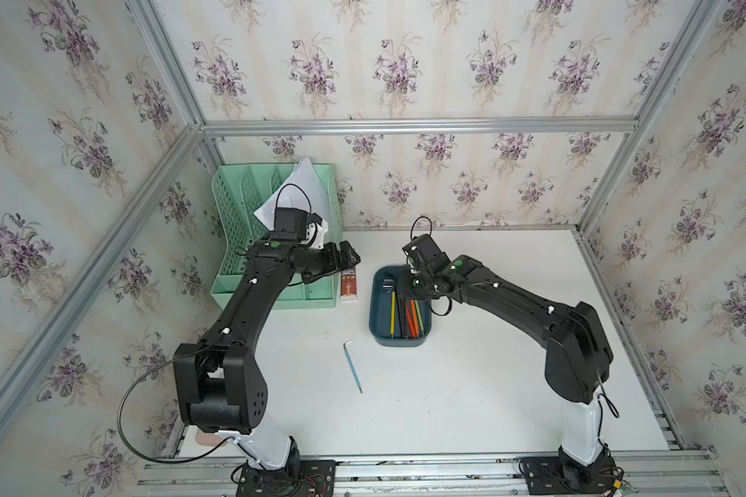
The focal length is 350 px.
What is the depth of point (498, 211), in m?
1.247
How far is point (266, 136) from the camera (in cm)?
100.8
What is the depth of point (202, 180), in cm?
97.5
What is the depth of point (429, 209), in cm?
122.4
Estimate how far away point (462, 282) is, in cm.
62.2
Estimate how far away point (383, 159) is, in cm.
107.3
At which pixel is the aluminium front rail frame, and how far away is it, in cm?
(496, 482), 74.5 cm
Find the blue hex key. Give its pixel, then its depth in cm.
(349, 361), 92.4 cm
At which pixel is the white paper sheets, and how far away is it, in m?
(302, 189), 0.755 m
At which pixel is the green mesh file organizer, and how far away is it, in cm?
(239, 189), 97.5 cm
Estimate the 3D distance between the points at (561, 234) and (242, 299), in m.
1.071
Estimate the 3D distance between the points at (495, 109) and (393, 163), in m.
0.333
